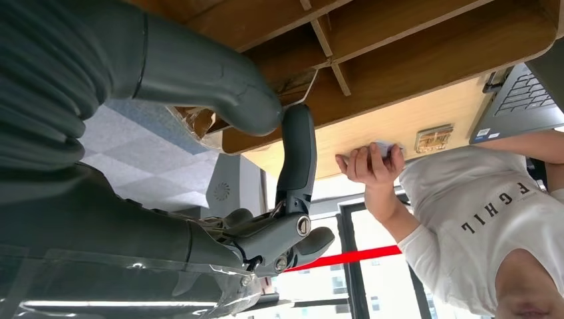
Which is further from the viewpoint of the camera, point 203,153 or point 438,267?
point 203,153

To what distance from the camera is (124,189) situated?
2623mm

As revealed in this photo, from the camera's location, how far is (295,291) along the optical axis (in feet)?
11.789

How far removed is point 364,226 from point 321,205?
64.5cm

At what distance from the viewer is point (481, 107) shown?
0.442 m

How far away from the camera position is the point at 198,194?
9.431ft

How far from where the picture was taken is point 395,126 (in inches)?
18.78

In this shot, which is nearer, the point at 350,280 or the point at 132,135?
the point at 132,135

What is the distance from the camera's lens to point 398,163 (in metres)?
0.551

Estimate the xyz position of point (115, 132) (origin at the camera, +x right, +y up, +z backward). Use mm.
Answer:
(-1029, 189, -1762)

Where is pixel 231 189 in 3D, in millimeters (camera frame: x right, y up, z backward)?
(-239, -127, -1360)

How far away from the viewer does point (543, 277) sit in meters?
0.662

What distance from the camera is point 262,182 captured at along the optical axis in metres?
1.672

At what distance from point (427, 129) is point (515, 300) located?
48.7 cm

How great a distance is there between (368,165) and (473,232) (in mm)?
443

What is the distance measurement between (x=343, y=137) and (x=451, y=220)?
0.529 meters

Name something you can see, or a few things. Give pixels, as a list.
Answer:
- card (296,84)

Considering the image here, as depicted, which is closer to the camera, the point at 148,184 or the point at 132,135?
the point at 132,135
